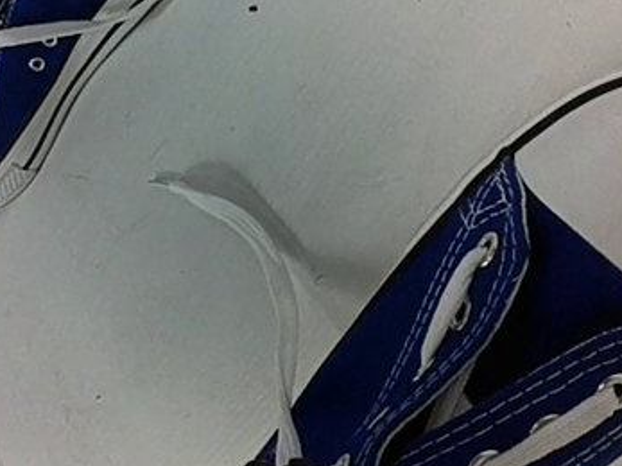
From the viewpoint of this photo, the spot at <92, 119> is 33 cm away.
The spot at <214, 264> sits 26 cm from the camera.
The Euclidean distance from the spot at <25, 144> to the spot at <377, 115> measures 23 cm.
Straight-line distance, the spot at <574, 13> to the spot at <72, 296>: 28 cm.
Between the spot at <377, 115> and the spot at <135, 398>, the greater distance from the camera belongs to the spot at <135, 398>.
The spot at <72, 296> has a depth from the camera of 32 cm.
